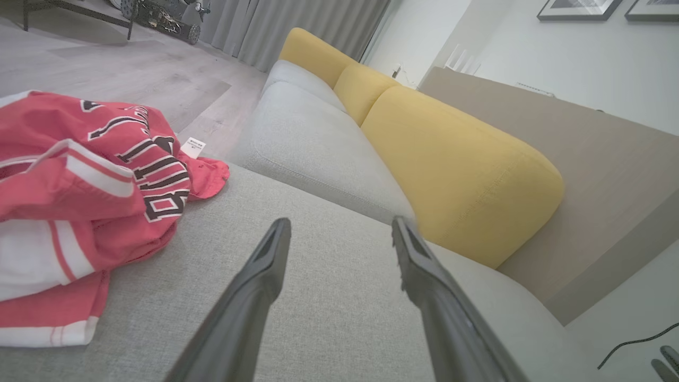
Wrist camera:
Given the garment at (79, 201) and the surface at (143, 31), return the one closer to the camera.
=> The garment at (79, 201)
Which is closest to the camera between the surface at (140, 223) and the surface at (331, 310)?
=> The surface at (140, 223)
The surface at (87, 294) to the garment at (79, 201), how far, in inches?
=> 3.2 inches
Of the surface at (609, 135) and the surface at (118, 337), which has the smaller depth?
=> The surface at (118, 337)
